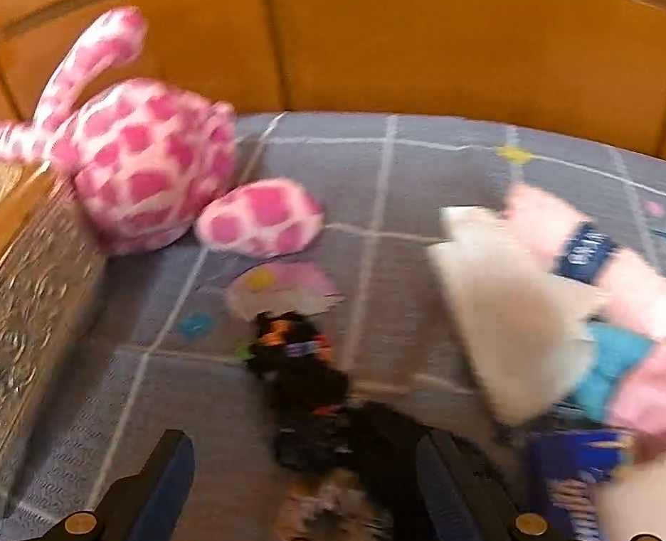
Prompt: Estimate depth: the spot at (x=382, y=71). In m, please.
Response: Around 0.382 meters.

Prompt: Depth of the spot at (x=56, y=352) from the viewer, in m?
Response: Around 0.193 meters.

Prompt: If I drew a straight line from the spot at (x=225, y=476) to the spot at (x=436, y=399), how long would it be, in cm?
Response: Around 10.3 centimeters.

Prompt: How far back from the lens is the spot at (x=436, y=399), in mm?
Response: Around 196 millimeters.

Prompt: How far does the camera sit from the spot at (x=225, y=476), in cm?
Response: Around 17.2 centimeters.

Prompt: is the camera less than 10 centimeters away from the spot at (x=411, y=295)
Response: No.

